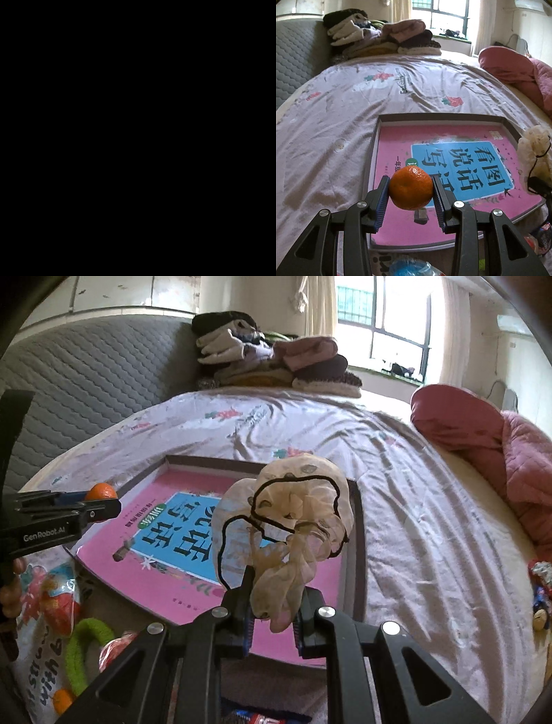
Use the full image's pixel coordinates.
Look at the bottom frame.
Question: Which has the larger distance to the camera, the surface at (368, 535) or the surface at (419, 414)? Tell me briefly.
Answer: Looks like the surface at (419, 414).

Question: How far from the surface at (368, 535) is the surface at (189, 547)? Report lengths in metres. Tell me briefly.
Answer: approx 0.193 metres

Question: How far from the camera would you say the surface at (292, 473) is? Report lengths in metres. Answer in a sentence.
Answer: It's 0.106 metres away.

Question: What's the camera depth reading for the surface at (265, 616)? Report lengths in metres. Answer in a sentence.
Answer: It's about 0.088 metres away.

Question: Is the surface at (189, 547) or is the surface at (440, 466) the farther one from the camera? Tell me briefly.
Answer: The surface at (440, 466), by depth.

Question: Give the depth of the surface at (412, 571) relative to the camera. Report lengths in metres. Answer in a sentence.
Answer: The depth is 0.179 metres.

